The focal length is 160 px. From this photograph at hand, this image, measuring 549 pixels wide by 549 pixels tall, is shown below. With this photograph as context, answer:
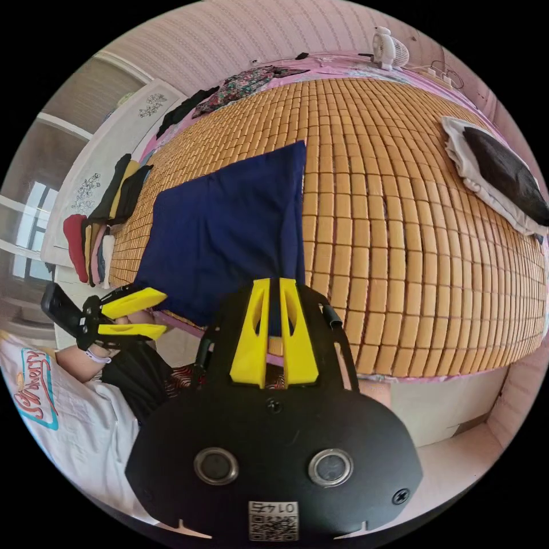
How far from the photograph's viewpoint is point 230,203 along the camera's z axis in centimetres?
25.6

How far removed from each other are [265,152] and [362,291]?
0.31 m

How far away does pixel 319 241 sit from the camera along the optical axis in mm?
197

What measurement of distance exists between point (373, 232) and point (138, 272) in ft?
1.76

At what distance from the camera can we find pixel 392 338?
0.15m

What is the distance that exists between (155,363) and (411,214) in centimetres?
64.3

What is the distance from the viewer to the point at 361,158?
0.19 meters

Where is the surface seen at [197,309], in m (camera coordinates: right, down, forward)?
(-0.134, 0.048, 0.250)

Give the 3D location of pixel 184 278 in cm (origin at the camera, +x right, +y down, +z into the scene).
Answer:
(-17.3, -0.5, 27.1)

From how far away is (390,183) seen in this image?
16.7 centimetres

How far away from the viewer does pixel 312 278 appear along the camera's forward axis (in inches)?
7.72

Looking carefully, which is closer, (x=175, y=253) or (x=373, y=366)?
(x=373, y=366)

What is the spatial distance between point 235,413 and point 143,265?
46.4cm

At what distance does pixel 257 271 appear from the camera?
0.691ft

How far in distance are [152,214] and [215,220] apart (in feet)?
1.04

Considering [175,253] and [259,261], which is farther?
[175,253]

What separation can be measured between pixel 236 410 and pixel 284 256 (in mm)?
163

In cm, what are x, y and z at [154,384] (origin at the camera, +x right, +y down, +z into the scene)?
(-32.0, 26.9, 29.5)

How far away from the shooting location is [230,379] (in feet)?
0.19

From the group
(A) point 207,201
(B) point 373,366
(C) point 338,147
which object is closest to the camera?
(B) point 373,366

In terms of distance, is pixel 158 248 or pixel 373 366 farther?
pixel 158 248

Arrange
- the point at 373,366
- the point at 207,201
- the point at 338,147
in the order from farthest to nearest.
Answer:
the point at 207,201 > the point at 338,147 > the point at 373,366

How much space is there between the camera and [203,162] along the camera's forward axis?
1.113 ft
